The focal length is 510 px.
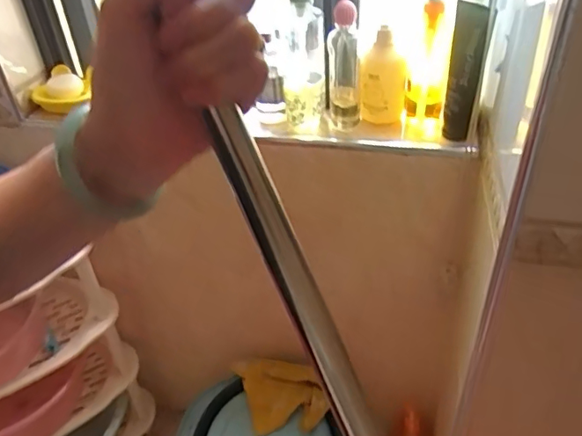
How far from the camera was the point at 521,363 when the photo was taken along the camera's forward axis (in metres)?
0.704

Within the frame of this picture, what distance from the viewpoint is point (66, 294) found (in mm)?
1171

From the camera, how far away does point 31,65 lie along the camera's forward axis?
98.3 cm

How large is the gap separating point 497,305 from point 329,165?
343mm

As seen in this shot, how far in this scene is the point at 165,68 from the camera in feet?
0.820

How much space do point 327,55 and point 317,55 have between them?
1.6cm

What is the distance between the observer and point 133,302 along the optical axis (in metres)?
1.223

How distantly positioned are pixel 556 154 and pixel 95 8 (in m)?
0.883

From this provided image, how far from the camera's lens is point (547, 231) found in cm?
56.7

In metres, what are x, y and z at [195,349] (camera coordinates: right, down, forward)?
(-0.220, 0.307, 1.216)

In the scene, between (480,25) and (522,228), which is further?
(480,25)

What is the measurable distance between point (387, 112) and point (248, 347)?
642 millimetres

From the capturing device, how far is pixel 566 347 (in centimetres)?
66.6

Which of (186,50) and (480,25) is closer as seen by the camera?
(186,50)

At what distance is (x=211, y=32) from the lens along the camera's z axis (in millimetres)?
242

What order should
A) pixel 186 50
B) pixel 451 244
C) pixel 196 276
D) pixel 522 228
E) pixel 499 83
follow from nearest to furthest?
pixel 186 50 → pixel 522 228 → pixel 499 83 → pixel 451 244 → pixel 196 276

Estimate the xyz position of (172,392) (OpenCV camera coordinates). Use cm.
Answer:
(-29.0, 43.0, 128.7)

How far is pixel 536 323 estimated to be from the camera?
26.22 inches

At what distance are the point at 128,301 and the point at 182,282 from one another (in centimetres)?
14.7

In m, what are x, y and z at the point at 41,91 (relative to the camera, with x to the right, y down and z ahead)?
(-0.457, -0.233, 0.956)

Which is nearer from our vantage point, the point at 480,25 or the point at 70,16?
the point at 480,25

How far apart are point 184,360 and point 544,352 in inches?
32.54

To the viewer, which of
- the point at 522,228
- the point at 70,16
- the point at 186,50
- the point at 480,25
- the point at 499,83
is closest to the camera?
the point at 186,50
